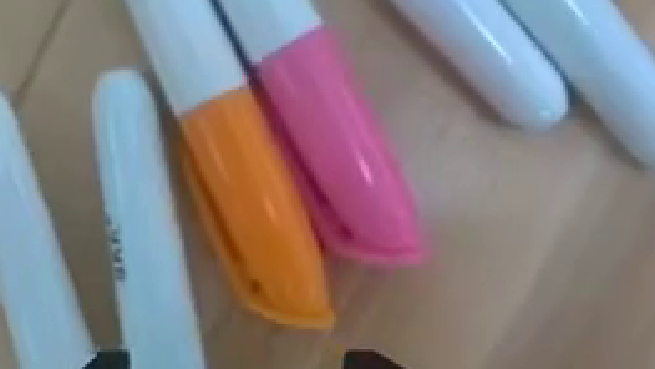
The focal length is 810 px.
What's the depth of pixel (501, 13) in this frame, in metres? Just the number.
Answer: 0.128
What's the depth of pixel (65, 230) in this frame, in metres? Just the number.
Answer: 0.126
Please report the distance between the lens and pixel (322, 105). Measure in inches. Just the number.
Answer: 4.8
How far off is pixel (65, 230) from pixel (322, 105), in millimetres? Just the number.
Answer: 45
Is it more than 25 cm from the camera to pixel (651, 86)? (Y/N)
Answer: N
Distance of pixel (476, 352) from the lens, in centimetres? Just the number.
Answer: 13.8
